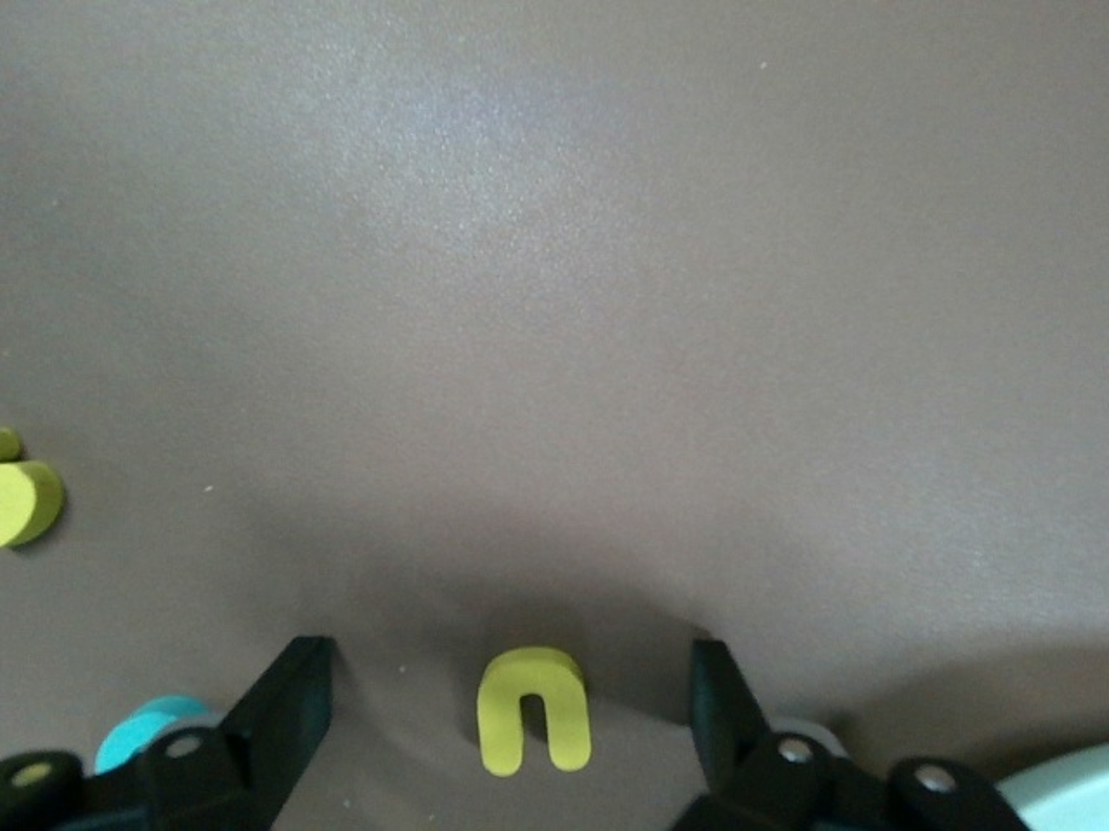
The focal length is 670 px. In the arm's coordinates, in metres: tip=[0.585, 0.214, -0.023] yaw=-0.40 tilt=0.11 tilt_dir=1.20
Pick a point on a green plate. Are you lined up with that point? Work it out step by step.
Green plate: at (1059, 795)
Where the gripper would land: (514, 662)
Offset right in the image ≈ 0.100 m
Offset up in the image ≈ -0.009 m
Image right, in the arm's axes = (cos(yaw), sin(yaw)) = (cos(-0.40), sin(-0.40)) = (0.921, -0.389)
Image up, in the arm's axes = (-sin(yaw), cos(yaw)) = (0.389, 0.921)
Move = offset right × image right + offset up × image up = 0.100 × (0.921, -0.389) + (-0.009) × (0.389, 0.921) = (0.089, -0.047) m
Goal = tip + move = (0.585, 0.214) + (0.089, -0.047) = (0.674, 0.167) m
Distance to move = √(0.089² + (-0.047)²) = 0.101 m
Lined up (within 0.02 m)? 0.101 ≥ 0.02, so no
